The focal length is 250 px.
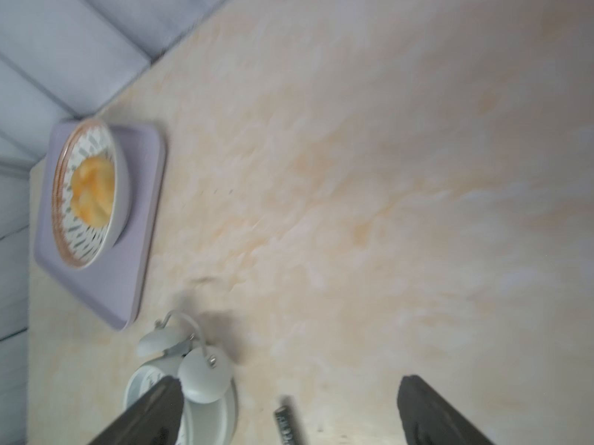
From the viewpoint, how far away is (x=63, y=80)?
39.7 cm

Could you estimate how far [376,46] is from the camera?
203 millimetres

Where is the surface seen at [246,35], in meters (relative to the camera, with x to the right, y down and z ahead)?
(-0.054, -0.185, 0.273)

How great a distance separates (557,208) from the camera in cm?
14.5

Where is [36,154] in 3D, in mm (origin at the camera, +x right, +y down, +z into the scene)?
(-566, -138, 534)

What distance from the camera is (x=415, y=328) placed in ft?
0.570

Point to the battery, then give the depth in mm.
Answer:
(286, 422), 204 mm

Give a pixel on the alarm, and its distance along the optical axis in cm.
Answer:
[203,377], 20.8 cm

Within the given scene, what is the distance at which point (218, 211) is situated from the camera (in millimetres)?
275

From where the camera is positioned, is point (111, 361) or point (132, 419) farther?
point (111, 361)

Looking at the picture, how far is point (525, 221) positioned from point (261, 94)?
0.766ft

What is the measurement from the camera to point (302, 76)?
0.771ft

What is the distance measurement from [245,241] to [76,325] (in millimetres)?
402

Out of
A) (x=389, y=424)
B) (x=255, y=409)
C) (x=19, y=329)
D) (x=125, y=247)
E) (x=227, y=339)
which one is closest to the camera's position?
(x=389, y=424)

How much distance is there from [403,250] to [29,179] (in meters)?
0.811

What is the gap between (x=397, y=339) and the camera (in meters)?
0.179

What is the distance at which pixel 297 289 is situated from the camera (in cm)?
22.2

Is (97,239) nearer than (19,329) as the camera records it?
Yes

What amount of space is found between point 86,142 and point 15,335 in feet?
1.583
